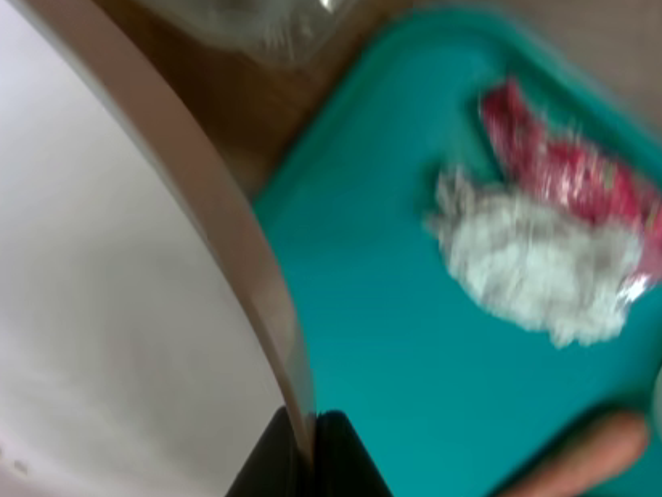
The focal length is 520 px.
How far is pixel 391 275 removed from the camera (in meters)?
0.290

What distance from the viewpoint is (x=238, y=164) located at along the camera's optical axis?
0.283 metres

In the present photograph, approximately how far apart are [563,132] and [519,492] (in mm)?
206

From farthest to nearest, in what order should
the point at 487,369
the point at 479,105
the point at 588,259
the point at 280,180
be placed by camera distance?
the point at 487,369, the point at 280,180, the point at 479,105, the point at 588,259

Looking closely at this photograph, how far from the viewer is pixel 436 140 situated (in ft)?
0.867

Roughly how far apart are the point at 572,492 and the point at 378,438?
113 mm

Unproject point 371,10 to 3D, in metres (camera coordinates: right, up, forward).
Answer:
(0.020, 0.114, 0.251)

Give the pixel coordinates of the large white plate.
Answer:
(5, 246)

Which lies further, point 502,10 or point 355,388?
point 355,388

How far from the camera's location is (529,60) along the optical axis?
9.76 inches

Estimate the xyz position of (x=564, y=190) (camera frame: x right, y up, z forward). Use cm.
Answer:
(10.3, 2.6, 23.4)

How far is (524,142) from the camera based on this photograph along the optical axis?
0.788ft

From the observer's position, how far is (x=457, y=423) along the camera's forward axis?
31.6cm

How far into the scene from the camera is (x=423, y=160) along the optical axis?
0.879ft

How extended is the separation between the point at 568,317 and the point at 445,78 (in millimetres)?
129

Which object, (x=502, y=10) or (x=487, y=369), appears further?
(x=487, y=369)

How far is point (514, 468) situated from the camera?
32.2 cm

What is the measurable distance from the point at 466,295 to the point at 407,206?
0.060m
